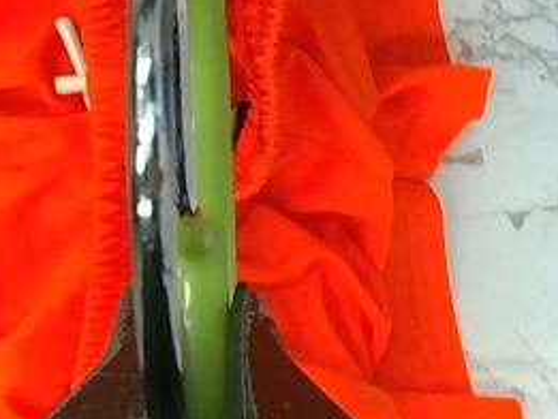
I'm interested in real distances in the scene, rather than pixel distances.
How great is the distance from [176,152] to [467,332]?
0.28 meters

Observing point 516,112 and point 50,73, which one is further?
point 516,112

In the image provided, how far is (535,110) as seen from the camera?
39.9 centimetres

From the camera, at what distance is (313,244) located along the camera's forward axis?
0.33 meters

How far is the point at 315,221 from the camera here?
1.108 ft

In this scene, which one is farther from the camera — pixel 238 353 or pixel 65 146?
pixel 65 146

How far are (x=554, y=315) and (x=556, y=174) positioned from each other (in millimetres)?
65

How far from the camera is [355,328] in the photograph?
0.34m

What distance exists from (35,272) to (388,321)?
14.5cm

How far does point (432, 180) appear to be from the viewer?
0.39m

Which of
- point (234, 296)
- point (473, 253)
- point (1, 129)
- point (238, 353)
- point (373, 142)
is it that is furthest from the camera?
point (473, 253)

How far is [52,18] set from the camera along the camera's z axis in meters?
0.31

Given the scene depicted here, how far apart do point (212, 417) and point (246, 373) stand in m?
0.02

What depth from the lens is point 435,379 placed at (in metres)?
0.37

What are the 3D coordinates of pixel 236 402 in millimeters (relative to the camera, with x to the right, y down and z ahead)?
(-5, 22, 95)

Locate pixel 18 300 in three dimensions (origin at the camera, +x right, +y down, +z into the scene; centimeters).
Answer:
(-10.0, 3.5, 31.4)

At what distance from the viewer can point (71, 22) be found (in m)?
0.31
